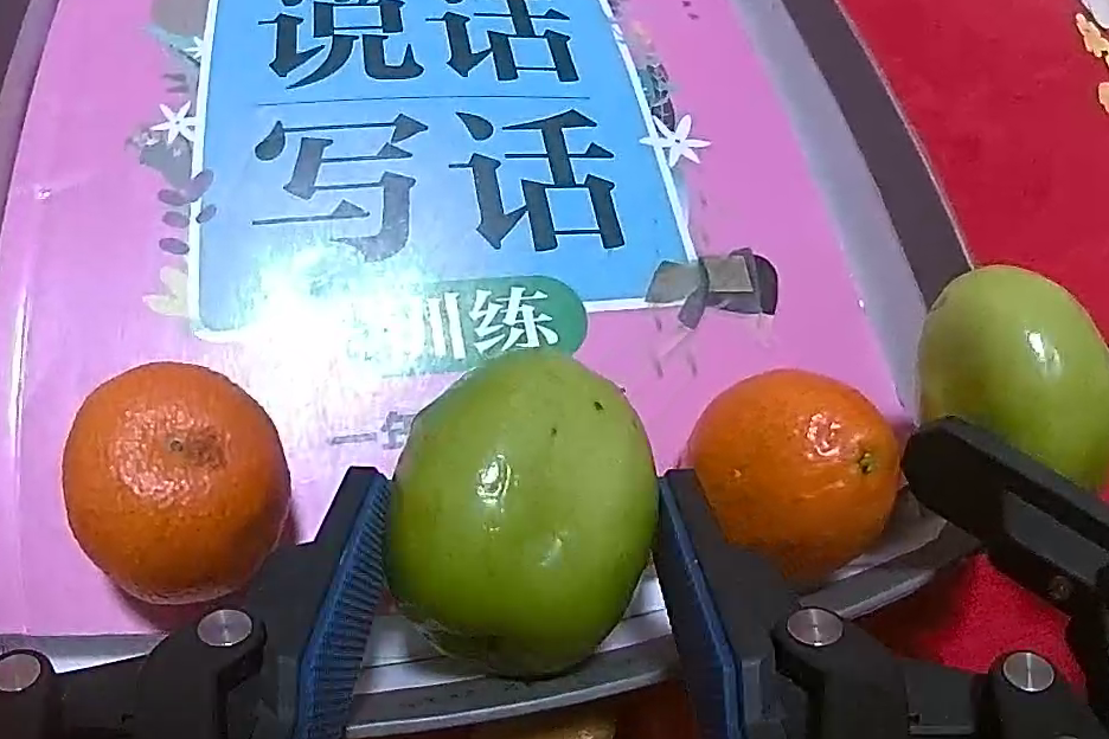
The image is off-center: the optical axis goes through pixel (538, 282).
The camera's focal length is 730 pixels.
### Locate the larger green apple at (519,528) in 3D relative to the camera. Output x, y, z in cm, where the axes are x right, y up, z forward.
(-0.1, -3.2, 9.8)

